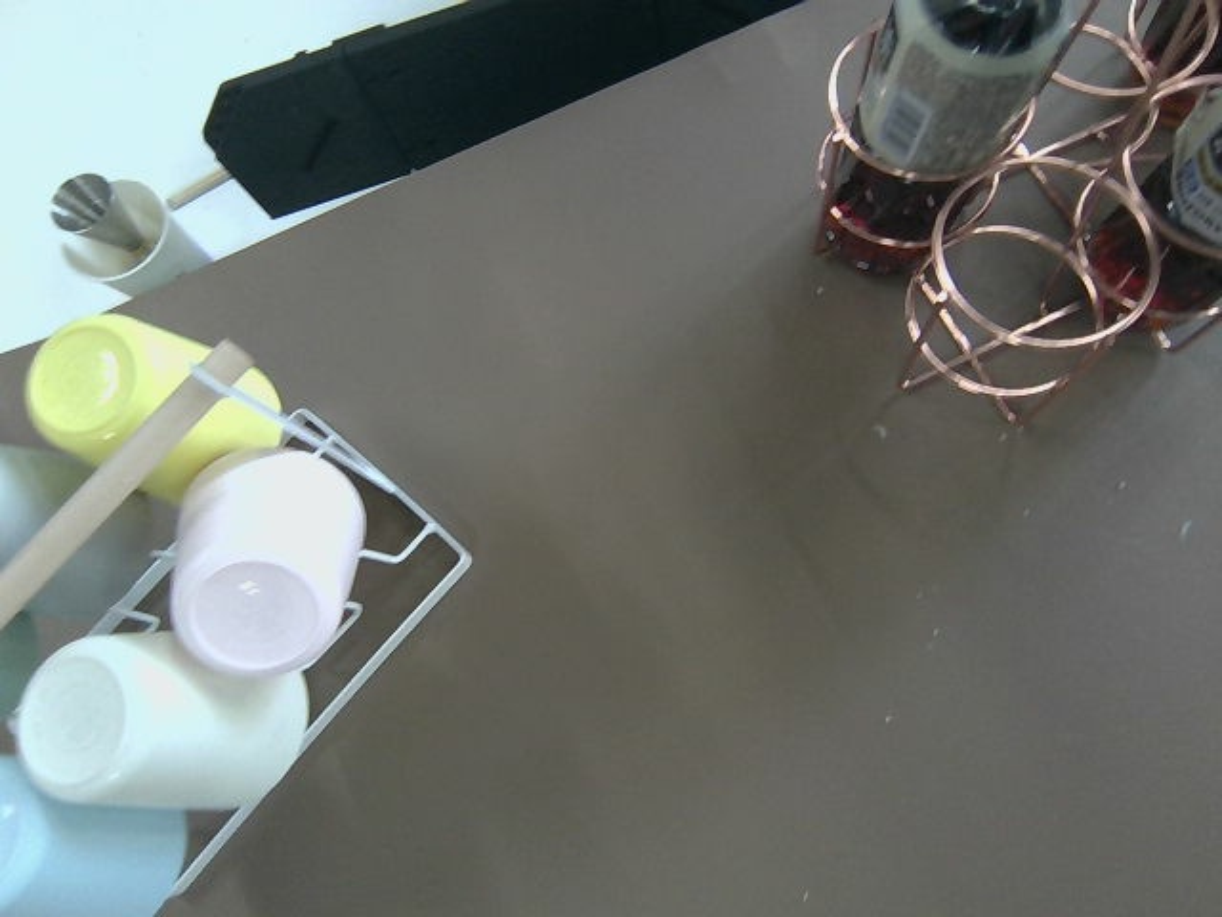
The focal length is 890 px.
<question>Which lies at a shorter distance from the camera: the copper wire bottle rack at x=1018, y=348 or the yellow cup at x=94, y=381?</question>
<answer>The yellow cup.</answer>
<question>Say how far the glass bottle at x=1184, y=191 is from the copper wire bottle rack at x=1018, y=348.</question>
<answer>117 millimetres.</answer>
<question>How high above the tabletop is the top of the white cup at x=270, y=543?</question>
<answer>170 millimetres.</answer>
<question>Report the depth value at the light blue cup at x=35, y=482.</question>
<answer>363 millimetres.</answer>
